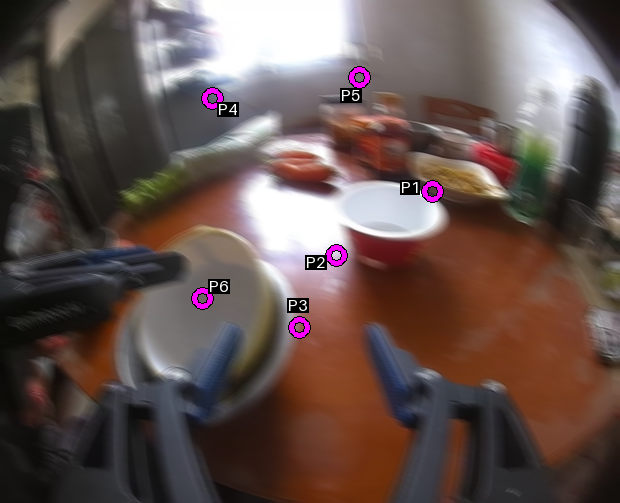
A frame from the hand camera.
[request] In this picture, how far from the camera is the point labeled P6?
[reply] Roughly 6.9 inches from the viewpoint.
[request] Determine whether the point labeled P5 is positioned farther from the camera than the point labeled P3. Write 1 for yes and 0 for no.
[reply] 1
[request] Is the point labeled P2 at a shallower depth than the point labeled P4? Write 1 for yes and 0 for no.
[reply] 1
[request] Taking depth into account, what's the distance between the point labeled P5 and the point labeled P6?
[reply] 55.4 inches or so.
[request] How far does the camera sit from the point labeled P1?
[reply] Estimated at 12.7 inches.
